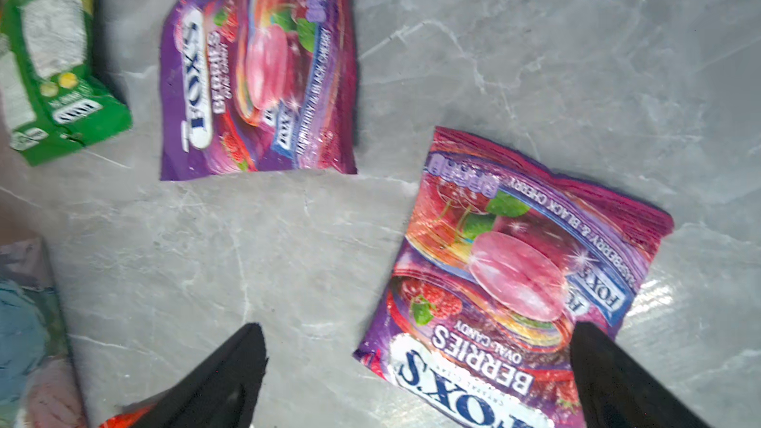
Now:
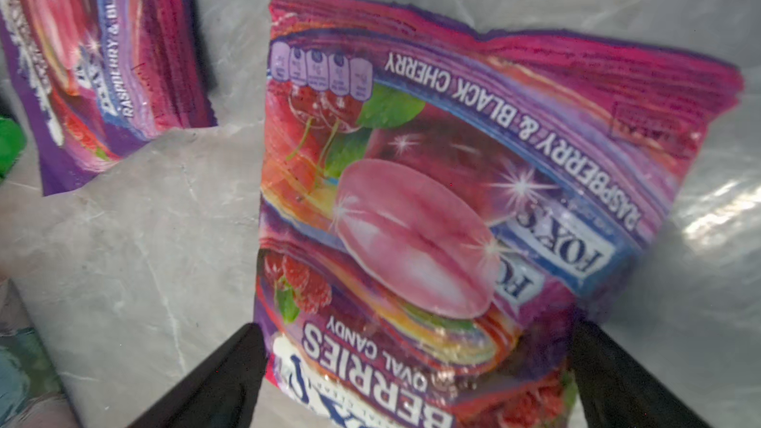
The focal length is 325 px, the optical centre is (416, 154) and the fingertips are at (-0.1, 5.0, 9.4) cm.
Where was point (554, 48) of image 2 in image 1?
[594, 191]
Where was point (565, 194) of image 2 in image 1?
[602, 264]
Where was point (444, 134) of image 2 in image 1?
[541, 226]
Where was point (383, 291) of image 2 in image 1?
[499, 306]
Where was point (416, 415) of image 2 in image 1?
[509, 379]
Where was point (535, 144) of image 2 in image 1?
[589, 239]
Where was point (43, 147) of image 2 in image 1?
[168, 141]
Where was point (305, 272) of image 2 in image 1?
[441, 293]
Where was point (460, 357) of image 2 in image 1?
[542, 342]
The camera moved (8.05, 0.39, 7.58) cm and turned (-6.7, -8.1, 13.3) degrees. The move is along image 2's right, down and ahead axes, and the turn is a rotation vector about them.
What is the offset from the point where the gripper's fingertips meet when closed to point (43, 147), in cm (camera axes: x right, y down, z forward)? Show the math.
Same point in image 1: (168, 141)
Lens distortion: small
Without the rotation = (168, 141) rotated by (6.7, 8.1, -13.3) degrees = (233, 153)
Disparity in x = 233 - 43 = 190 px
Pixels from centre = 233 - 416 = -183 px
Depth = (focal length * move right - pixels from centre * move ahead) / disparity = (325 * 8.05 - (-183) * 7.58) / 190 = (2616.25 - (-1387.14)) / 190 = 4003.39 / 190 = 21.1 cm
Right of the camera = (x - centre x) * depth / focal length = (43 - 416) * 21.1 / 325 = -24.2 cm
Down from the camera = (y - centre y) * depth / focal length = (147 - 154) * 21.1 / 325 = -0.5 cm
From the fingertips = (right, down, depth) - fingertips = (-24.2, -0.5, 21.1) - (-0.1, 5.0, 9.4) = (-24.1, -5.5, 11.7) cm
Between the fingers? no
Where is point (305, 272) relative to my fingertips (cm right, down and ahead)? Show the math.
Same point in image 1: (441, 293)
Lens distortion: small
Without the rotation = (441, 293) rotated by (6.7, 8.1, -13.3) degrees = (513, 239)
Disparity in x = 513 - 305 = 208 px
Pixels from centre = 513 - 416 = 97 px
Depth = (focal length * move right - pixels from centre * move ahead) / disparity = (325 * 8.05 - 97 * 7.58) / 208 = (2616.25 - 735.26) / 208 = 1880.99 / 208 = 9.0 cm
Right of the camera: about -3.1 cm
Down from the camera: about 3.1 cm
From the fingertips = (right, down, depth) - fingertips = (-3.1, 3.1, 9.0) - (-0.1, 5.0, 9.4) = (-3.0, -1.9, -0.4) cm
Between the fingers? no
